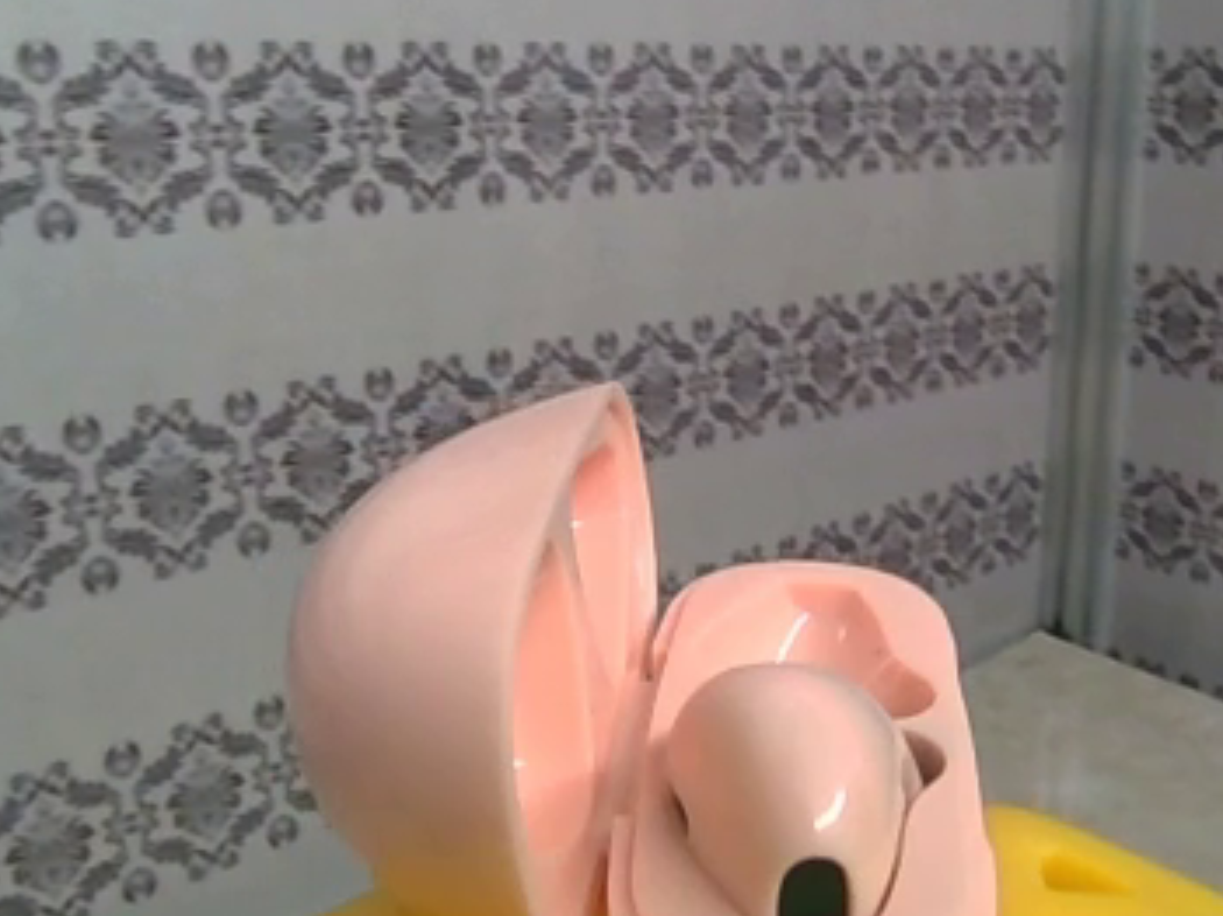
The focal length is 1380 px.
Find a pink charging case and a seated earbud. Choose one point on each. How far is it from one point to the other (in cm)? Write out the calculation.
Pink charging case: pixel (494, 680), depth ≈ 6.2 cm
Seated earbud: pixel (794, 781), depth ≈ 6.6 cm
Difference across the image ≈ 1.5 cm
Depth difference = 6.6 - 6.2 = 0.4 cm
Total distance = √(difference across the image² + depth difference²) = √(1.5² + 0.4²) = 1.6 cm
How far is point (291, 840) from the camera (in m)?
0.593
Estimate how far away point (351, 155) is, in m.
0.559
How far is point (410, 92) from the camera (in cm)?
57.3
